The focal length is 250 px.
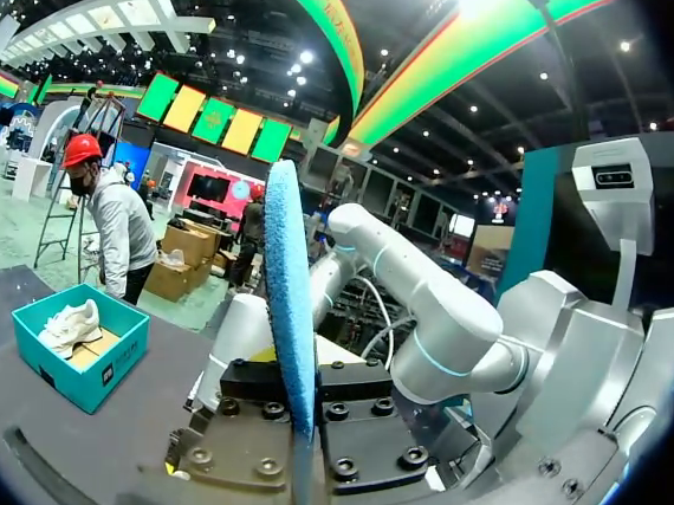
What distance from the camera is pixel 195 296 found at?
2981mm

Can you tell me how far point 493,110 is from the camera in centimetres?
411.2

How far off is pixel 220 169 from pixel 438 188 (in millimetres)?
6254

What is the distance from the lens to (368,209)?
8.025 ft

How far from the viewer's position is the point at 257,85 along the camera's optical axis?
5.684 m

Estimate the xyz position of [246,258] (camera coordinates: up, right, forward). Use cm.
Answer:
(-9.6, -140.5, 372.8)

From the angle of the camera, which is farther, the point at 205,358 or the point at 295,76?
the point at 295,76

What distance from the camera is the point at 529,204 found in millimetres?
1893

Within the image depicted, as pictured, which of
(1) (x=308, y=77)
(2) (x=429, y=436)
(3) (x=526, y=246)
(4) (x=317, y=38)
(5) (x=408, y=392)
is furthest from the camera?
(1) (x=308, y=77)

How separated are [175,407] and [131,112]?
8712 millimetres

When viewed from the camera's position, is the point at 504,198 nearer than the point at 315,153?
No

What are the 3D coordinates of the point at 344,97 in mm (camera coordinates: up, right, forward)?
(3399, 227, 4765)

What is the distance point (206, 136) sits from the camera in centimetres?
589.6

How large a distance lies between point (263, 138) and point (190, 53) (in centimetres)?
344.6

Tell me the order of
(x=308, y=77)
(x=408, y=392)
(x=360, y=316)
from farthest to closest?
(x=308, y=77), (x=360, y=316), (x=408, y=392)

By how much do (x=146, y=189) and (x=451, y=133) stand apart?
800.7 centimetres

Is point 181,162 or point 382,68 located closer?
point 382,68

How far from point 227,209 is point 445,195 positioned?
6.207 metres

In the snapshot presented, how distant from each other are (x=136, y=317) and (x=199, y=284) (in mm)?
3036

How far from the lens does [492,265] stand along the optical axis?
20.226 ft

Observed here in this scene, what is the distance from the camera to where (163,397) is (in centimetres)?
47.5

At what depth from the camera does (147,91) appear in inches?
184.74

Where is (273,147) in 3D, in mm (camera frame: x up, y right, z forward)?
(2963, -1746, 6448)
